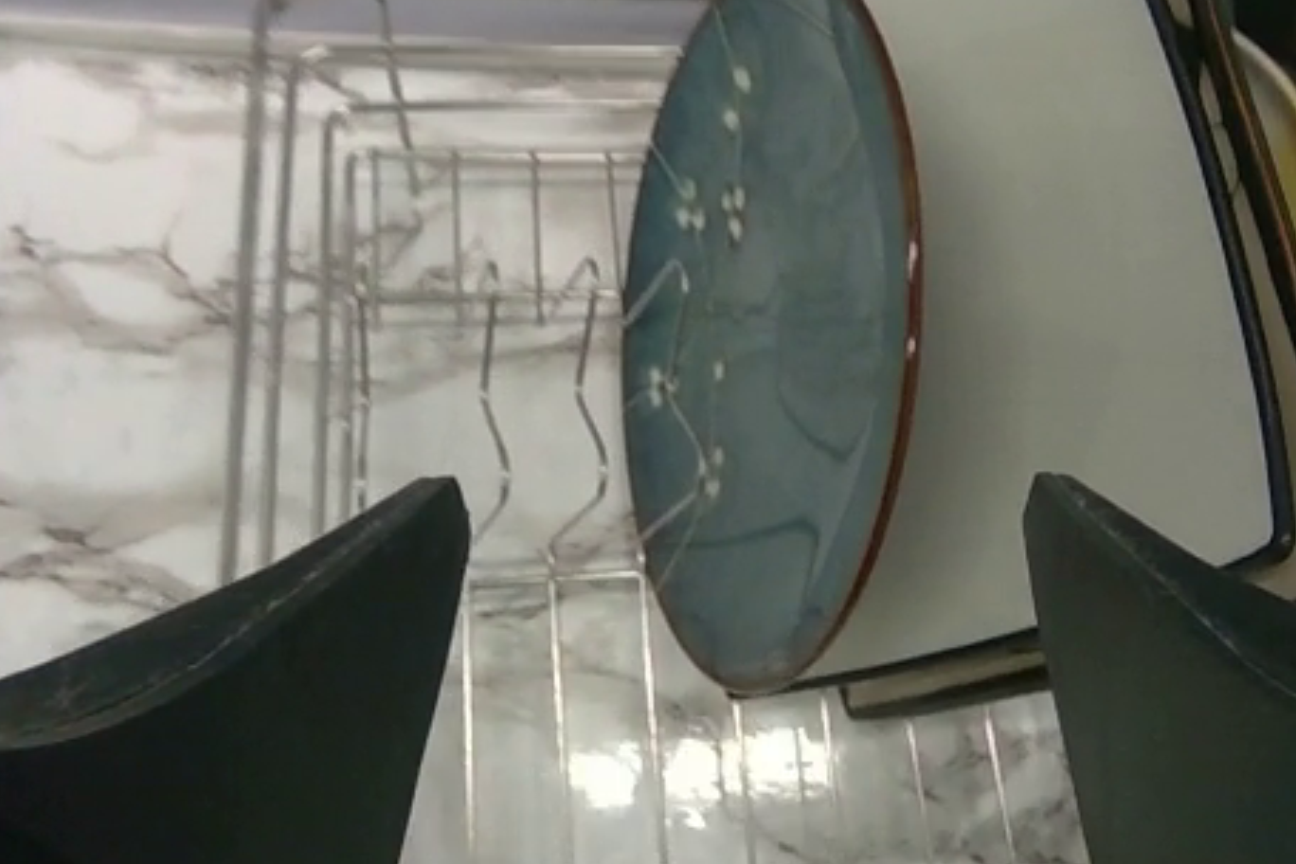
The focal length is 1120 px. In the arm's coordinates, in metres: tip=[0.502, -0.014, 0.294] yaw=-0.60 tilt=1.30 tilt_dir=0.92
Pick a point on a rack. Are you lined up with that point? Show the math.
Rack: at (643, 851)
Where the gripper would land if lowered vertically: (628, 728)
Offset right in the picture: about 0.007 m
Offset up in the picture: about -0.040 m
Picture right, in the arm's axes = (cos(yaw), sin(yaw)) = (cos(-0.60), sin(-0.60)) = (0.825, -0.565)
Picture up, in the arm's axes = (-sin(yaw), cos(yaw)) = (0.565, 0.825)
Move = offset right * picture right + offset up * picture up = 0.007 * (0.825, -0.565) + (-0.040) * (0.565, 0.825) = (-0.017, -0.037) m
New position = tip + move = (0.502, -0.014) + (-0.017, -0.037) = (0.485, -0.051) m
Length of the move = sqrt((-0.017)^2 + (-0.037)^2) = 0.041 m
Lined up (within 0.02 m)? 0.041 >= 0.02, so no
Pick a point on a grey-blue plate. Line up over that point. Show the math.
Grey-blue plate: at (774, 294)
Where the gripper would land if lowered vertically: (628, 728)
Offset right in the picture: about 0.032 m
Offset up in the picture: about 0.111 m
Picture right, in the arm's axes = (cos(yaw), sin(yaw)) = (cos(-0.60), sin(-0.60)) = (0.825, -0.565)
Picture up, in the arm's axes = (-sin(yaw), cos(yaw)) = (0.565, 0.825)
Move = offset right * picture right + offset up * picture up = 0.032 * (0.825, -0.565) + 0.111 * (0.565, 0.825) = (0.089, 0.073) m
New position = tip + move = (0.502, -0.014) + (0.089, 0.073) = (0.591, 0.059) m
Length of the move = sqrt(0.089^2 + 0.073^2) = 0.115 m
Lined up already (within 0.02 m)? 0.115 >= 0.02, so no
